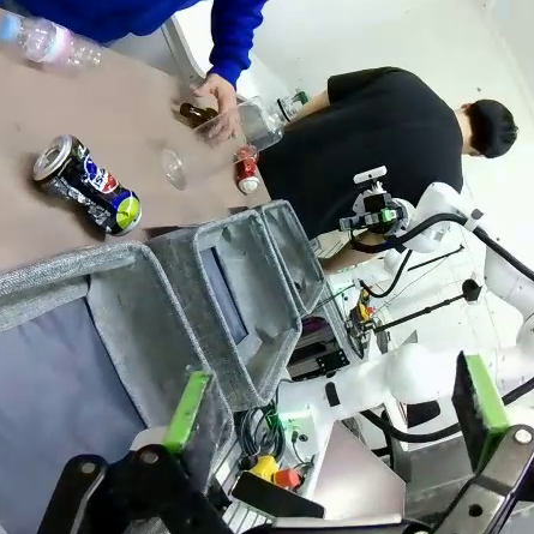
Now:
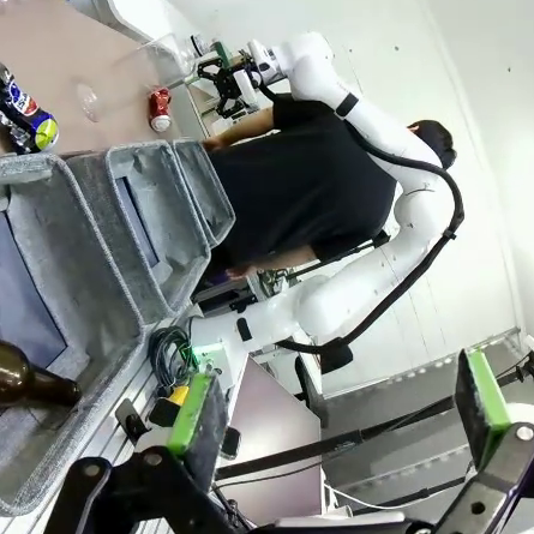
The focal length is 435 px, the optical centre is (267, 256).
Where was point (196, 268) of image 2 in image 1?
[286, 343]
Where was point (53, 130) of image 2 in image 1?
[135, 208]
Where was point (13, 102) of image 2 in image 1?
[90, 180]
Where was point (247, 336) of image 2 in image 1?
[335, 401]
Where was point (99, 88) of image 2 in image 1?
[183, 153]
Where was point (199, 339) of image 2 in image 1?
[286, 404]
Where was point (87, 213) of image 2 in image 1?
[173, 302]
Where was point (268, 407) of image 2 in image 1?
[353, 471]
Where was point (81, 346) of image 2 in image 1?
hidden
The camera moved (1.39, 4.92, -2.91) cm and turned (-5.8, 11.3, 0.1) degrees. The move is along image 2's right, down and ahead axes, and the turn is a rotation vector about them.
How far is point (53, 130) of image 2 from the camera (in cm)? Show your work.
Same point in image 1: (135, 208)
Lens distortion: too large to triangulate
Depth ≈ 46.2 cm
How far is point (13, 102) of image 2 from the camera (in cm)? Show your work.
Same point in image 1: (90, 180)
Lens distortion: too large to triangulate
Depth ≈ 40.4 cm
